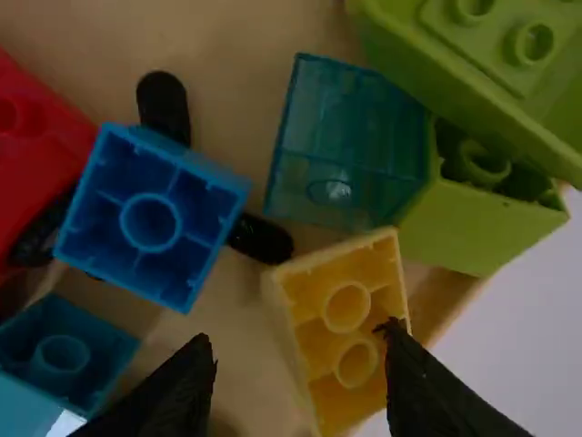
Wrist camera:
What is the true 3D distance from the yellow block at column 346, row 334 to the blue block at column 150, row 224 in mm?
~55 mm
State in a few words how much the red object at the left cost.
Can't tell from the photo.
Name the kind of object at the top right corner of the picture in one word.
Block
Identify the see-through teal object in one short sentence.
It is a translucent toy building block.
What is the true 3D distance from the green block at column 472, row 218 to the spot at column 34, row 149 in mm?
~96 mm
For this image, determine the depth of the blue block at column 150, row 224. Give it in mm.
~83 mm
